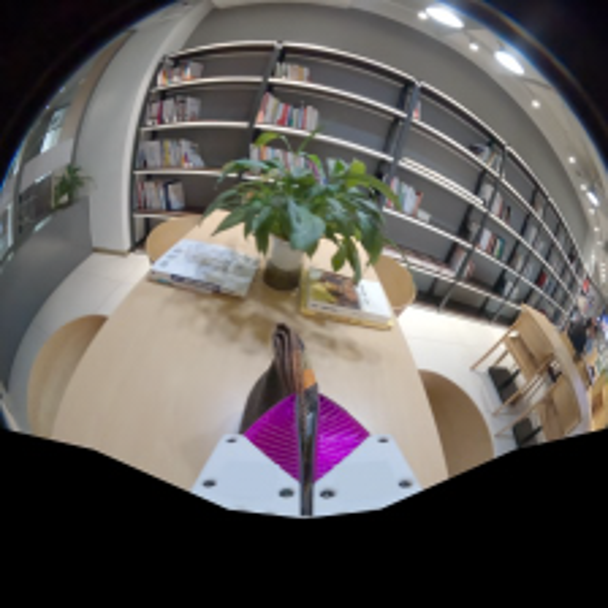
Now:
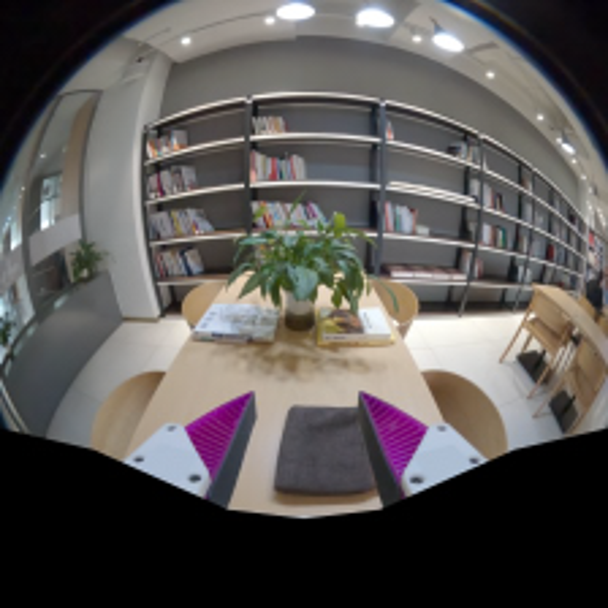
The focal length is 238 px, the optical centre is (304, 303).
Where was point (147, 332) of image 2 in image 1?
[114, 266]
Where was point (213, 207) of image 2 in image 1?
[209, 143]
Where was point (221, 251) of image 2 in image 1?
[206, 188]
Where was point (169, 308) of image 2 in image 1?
[140, 242]
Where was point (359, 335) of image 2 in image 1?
[354, 310]
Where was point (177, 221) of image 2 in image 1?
[168, 151]
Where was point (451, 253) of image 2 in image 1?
[446, 247]
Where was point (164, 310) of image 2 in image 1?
[135, 244]
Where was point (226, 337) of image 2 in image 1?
[188, 283]
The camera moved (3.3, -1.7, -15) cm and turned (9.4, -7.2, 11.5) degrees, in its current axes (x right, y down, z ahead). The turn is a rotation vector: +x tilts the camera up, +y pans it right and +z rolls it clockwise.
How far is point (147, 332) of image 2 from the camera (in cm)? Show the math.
Same point in image 1: (114, 266)
Lens distortion: too large to triangulate
Depth by eye ~ 200.8 cm
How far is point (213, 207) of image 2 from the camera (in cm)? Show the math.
Same point in image 1: (209, 143)
Lens distortion: too large to triangulate
Depth by eye ~ 200.8 cm
